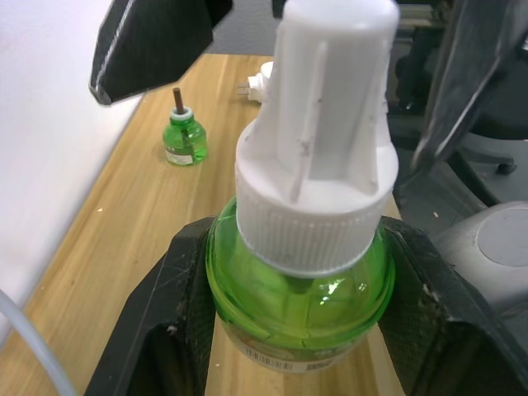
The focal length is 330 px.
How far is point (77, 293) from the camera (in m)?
0.226
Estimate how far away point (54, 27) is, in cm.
25.1
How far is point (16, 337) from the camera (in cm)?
20.0
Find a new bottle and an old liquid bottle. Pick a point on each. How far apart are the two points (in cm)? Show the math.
New bottle: at (298, 288), depth ≈ 6.2 cm
Old liquid bottle: at (183, 138), depth ≈ 31.6 cm
Offset in the image plane ≈ 11.0 cm
Depth offset = 31.6 - 6.2 = 25.4 cm
Straight-line distance = sqrt(offset in the image plane^2 + depth offset^2) = sqrt(11.0^2 + 25.4^2) = 27.7 cm
